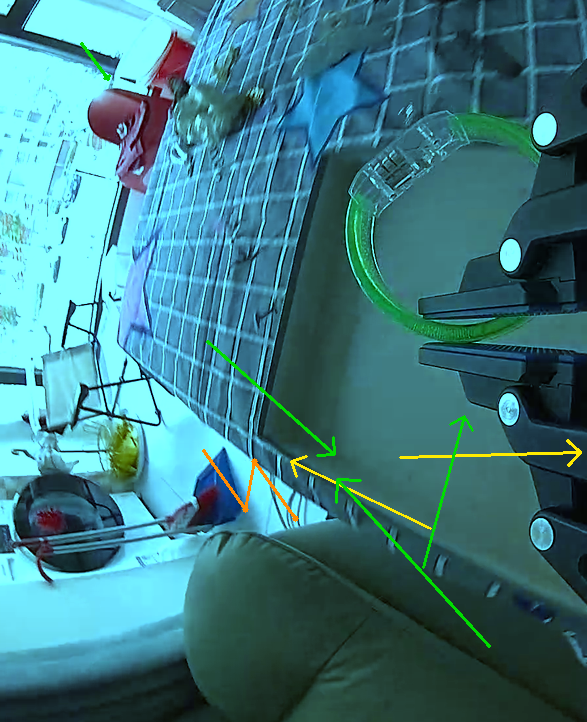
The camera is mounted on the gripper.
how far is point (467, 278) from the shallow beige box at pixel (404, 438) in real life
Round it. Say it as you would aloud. sixteen centimetres
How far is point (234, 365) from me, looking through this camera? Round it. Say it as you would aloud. thirty-seven centimetres
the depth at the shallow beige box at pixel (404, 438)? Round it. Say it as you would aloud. twenty-four centimetres
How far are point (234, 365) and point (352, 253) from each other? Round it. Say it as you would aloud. twenty-six centimetres
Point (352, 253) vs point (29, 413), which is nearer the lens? point (352, 253)
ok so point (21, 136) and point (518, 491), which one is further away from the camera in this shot point (21, 136)
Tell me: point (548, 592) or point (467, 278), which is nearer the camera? point (467, 278)
